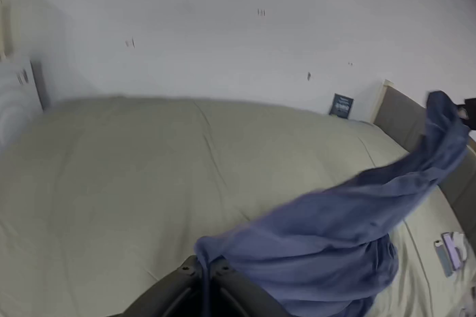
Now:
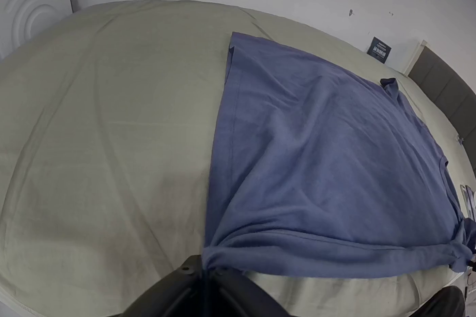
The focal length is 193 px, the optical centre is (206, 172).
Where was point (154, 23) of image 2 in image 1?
[108, 165]
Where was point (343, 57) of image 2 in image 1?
[300, 155]
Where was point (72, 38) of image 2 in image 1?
[37, 179]
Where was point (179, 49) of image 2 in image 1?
[128, 224]
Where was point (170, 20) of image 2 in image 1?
[123, 157]
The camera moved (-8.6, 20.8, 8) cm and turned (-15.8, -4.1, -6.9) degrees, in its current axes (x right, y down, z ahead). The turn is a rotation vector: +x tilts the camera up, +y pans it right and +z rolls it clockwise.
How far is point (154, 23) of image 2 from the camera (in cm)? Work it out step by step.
Same point in image 1: (108, 165)
Lens distortion: too large to triangulate
Estimated depth ≈ 40.0 cm
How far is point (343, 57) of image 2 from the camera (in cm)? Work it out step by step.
Same point in image 1: (300, 155)
Lens distortion: too large to triangulate
Estimated depth ≈ 45.8 cm
